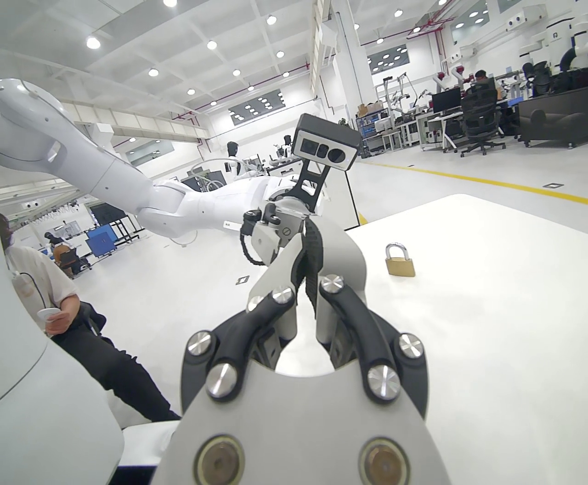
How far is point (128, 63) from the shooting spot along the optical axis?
4160 millimetres

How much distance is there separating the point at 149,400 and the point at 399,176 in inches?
183.12

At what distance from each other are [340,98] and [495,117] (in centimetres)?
410.5

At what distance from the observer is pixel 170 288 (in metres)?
3.063

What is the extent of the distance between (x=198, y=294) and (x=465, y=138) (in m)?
5.717

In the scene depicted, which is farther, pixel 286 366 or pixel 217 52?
pixel 217 52

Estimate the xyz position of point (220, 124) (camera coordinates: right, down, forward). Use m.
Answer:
(-2.478, -3.480, 6.903)

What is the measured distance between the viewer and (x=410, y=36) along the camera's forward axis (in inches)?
238.19

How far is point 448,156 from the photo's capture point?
4.446 m

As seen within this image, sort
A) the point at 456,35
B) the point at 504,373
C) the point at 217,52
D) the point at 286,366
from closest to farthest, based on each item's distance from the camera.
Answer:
the point at 504,373 < the point at 286,366 < the point at 217,52 < the point at 456,35

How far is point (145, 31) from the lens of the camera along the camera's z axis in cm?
340.5

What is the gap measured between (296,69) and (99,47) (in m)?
5.031

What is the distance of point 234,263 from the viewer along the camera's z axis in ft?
10.067

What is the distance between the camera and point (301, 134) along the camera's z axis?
0.223 m

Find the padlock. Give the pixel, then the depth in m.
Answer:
(399, 261), 0.377 m

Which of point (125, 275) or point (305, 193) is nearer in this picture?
point (305, 193)

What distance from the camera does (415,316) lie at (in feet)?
0.971

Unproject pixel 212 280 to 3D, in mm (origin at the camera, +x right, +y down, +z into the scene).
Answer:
(-1085, 629, 2774)
